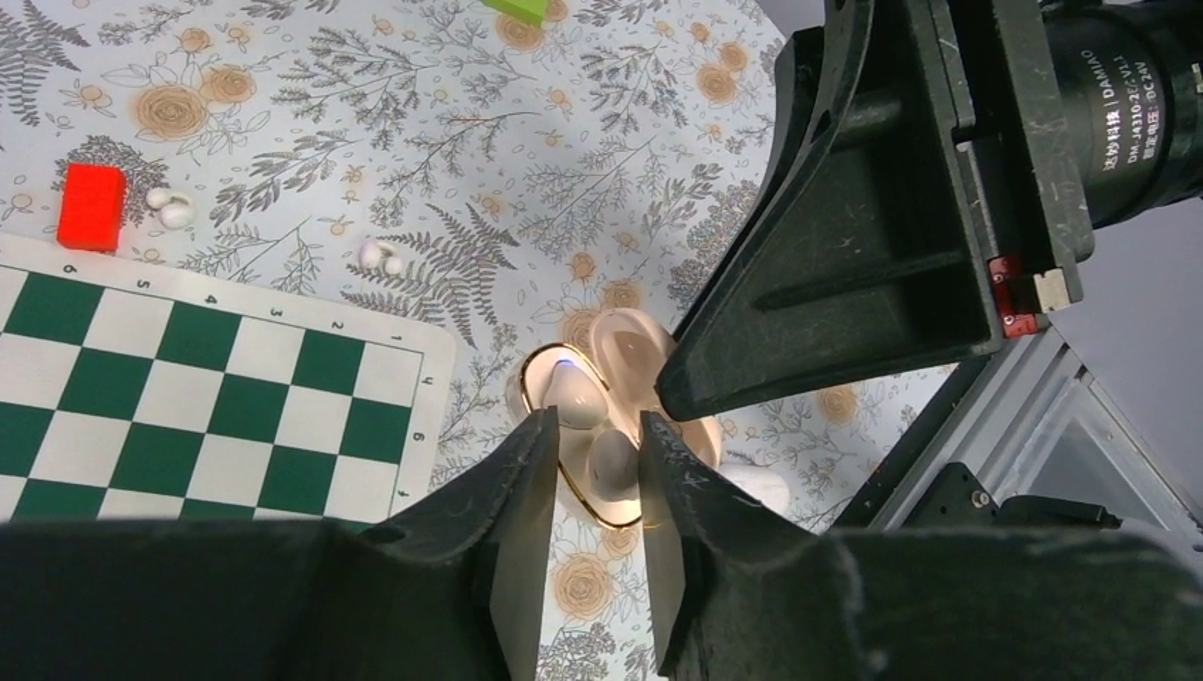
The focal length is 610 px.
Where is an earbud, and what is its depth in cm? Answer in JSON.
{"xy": [573, 393], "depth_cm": 15.1}
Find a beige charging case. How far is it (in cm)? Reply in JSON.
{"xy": [633, 344], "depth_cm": 16.3}
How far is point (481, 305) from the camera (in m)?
0.430
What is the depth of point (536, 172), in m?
0.473
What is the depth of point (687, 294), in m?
0.489
